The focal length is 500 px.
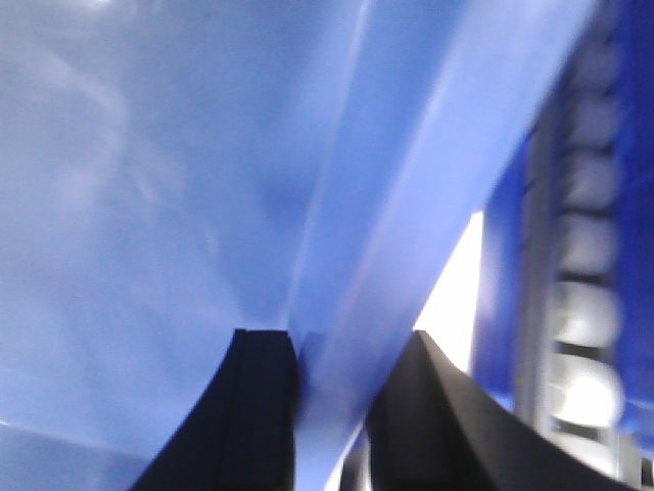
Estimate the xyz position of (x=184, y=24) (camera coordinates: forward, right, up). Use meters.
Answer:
(0.158, -0.044, 0.064)

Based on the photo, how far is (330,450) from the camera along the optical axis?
0.337ft

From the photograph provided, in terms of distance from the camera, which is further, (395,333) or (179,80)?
(179,80)

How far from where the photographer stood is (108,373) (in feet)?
0.646

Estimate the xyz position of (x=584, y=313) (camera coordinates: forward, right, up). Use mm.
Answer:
(262, 133, -44)

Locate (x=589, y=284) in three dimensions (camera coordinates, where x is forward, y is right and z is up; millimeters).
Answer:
(267, 138, -30)

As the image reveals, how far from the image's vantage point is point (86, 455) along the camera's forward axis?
0.733 feet

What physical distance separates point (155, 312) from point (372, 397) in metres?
0.113

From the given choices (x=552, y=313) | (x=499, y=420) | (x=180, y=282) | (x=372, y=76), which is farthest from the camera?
(x=552, y=313)

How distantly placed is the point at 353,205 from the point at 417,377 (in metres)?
0.048

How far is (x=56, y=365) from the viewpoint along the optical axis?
19.6 centimetres

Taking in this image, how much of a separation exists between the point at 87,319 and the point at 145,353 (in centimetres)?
2.4

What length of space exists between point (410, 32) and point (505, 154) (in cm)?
3.6

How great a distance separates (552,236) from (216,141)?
191mm

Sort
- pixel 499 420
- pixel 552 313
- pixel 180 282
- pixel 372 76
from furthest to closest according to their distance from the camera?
pixel 552 313, pixel 180 282, pixel 372 76, pixel 499 420

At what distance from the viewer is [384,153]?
0.090 m

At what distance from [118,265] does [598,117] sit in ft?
0.878

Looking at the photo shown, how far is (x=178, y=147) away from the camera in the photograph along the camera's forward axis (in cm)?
16.5

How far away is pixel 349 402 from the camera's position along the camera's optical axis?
94 millimetres

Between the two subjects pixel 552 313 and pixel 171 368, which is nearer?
pixel 171 368

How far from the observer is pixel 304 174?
0.176m

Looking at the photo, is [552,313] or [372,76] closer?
[372,76]

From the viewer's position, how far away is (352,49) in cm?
16.2
